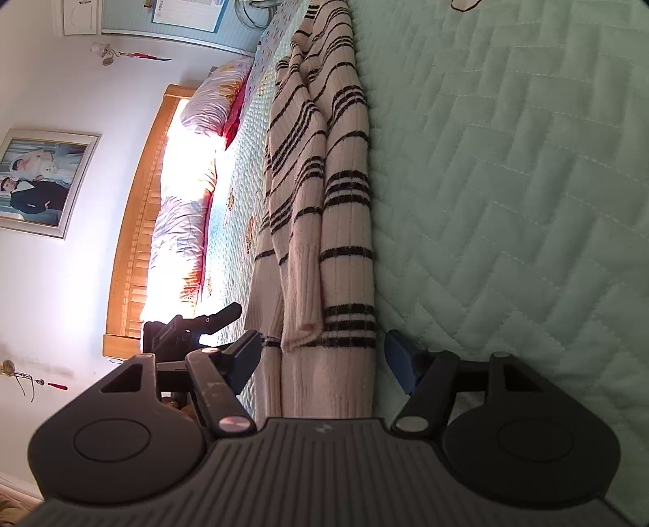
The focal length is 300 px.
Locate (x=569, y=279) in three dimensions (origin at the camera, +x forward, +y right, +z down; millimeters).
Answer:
(73, 78, 5)

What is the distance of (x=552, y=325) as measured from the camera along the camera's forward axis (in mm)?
76

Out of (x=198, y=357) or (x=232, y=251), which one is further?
(x=232, y=251)

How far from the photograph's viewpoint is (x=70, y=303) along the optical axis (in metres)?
1.219

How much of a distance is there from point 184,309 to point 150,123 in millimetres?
1451

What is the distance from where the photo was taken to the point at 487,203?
108 mm

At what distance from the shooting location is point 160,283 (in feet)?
3.581

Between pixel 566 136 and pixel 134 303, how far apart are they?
1.625 meters

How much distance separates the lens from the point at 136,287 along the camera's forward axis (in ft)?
4.320

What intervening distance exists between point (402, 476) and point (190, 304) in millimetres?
1193

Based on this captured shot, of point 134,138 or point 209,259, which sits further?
point 134,138

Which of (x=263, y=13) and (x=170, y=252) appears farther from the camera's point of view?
(x=263, y=13)

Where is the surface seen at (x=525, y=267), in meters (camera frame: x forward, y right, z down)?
(0.090, 0.070, 0.001)

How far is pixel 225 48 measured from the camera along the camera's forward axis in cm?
208.5

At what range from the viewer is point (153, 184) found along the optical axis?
57.71 inches

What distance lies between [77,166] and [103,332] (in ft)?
3.498

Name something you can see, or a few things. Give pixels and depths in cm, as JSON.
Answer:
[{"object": "wooden headboard", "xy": [134, 243], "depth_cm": 135.7}]

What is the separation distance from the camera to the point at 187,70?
1.898 meters
